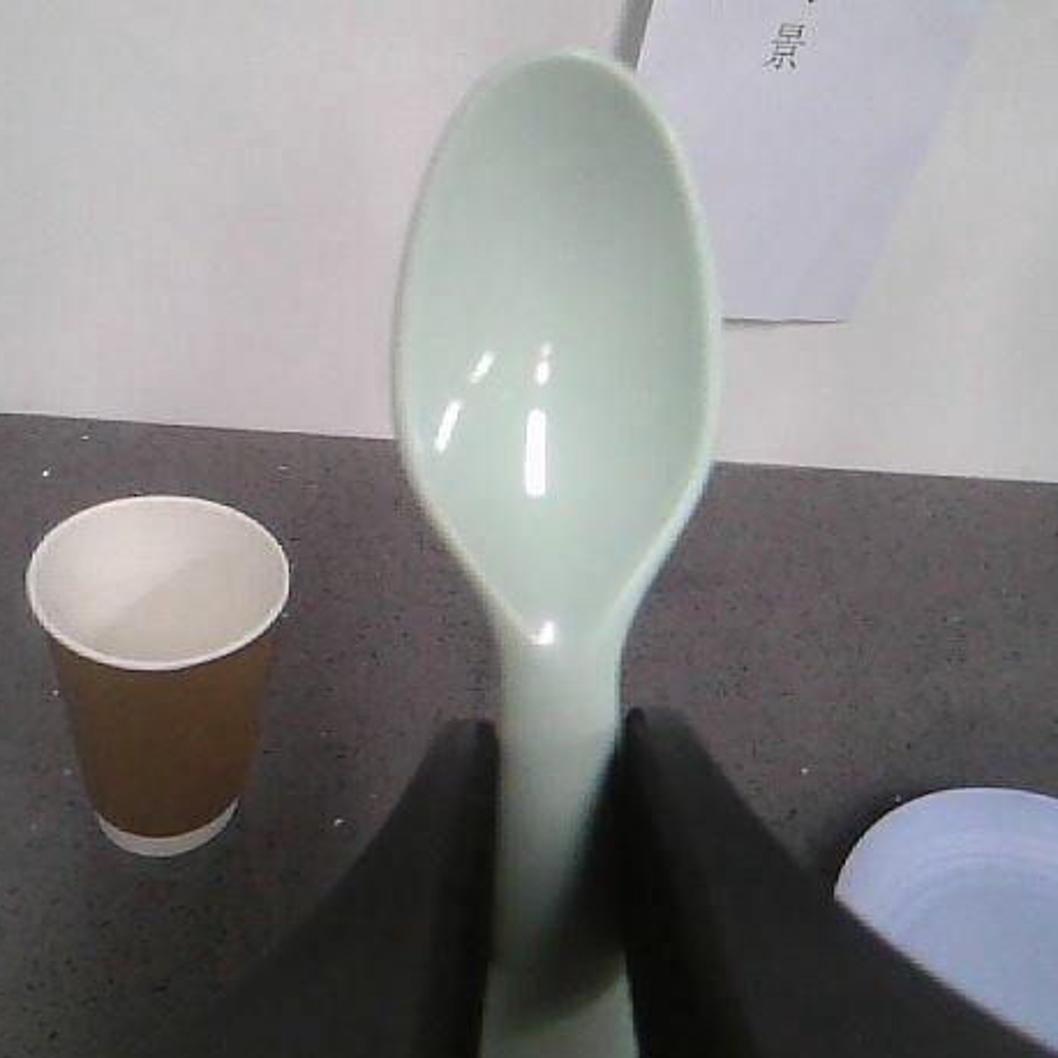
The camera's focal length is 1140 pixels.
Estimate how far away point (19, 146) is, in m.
0.573
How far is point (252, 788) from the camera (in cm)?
50.2
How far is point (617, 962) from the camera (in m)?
0.115
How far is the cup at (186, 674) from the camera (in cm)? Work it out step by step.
Real size ~ 13.9 cm
Endpoints: (133, 498), (230, 816)
Size in the image = sqrt((230 - 133)**2 + (816 - 498)**2) = 332 px
Distance from the camera = focal length * real size / size in the image = 1140 * 13.9 / 332 = 47.7 cm
